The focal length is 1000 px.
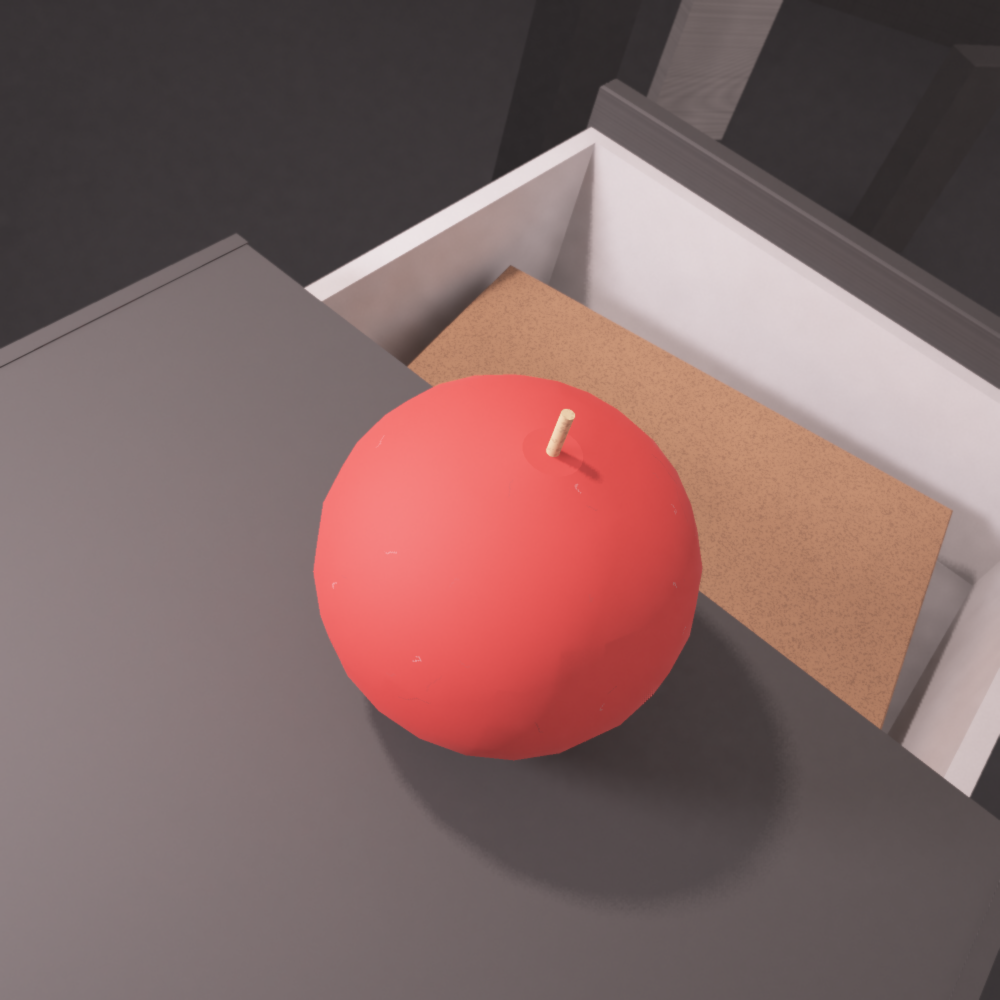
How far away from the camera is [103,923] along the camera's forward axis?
0.18 metres

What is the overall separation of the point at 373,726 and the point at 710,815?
3.08 inches

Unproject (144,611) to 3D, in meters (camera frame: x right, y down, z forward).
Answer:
(-0.080, 0.025, 0.225)

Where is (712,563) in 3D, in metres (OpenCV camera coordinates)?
(0.075, 0.022, 0.352)

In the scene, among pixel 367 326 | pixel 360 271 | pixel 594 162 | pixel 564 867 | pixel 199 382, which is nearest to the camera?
pixel 564 867

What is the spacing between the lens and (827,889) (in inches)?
8.67

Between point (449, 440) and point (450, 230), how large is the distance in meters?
0.22

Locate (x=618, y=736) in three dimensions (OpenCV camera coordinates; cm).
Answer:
(2.7, 5.5, 23.2)

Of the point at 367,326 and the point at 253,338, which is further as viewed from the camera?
the point at 367,326

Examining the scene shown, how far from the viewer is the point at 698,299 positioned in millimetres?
444

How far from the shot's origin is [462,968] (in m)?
0.19

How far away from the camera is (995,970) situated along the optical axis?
4.690 feet

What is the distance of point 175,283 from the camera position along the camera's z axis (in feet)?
0.95

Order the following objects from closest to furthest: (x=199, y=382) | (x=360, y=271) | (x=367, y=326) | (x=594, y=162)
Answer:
(x=199, y=382) < (x=360, y=271) < (x=367, y=326) < (x=594, y=162)

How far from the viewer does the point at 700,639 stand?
0.832 feet

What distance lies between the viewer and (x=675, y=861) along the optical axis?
8.52 inches

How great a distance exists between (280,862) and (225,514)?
86 mm

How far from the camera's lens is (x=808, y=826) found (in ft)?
0.75

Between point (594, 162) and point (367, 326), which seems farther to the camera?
point (594, 162)

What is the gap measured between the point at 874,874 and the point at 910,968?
0.02m

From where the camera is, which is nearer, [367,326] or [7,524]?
[7,524]

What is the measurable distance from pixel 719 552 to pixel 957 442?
124 mm

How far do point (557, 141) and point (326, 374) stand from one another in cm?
135.9
